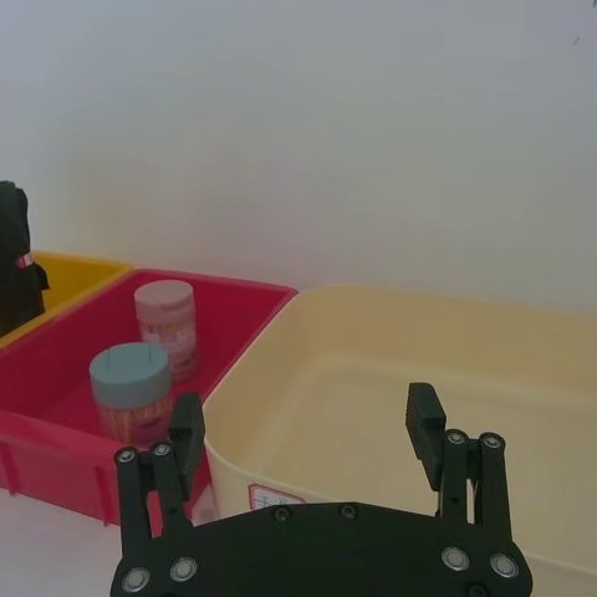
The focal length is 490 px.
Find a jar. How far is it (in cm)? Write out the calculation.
Position in the image: (166, 301)
Endpoints: (140, 334), (194, 328)
Size in the image = √((194 - 140)² + (334 - 328)²) = 54 px
Real size ≈ 4.4 cm
Distance = focal length × real size / size in the image = 490 × 4.4 / 54 = 39.9 cm
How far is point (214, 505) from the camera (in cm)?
29.4
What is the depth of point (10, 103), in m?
0.552
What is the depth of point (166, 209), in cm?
54.3
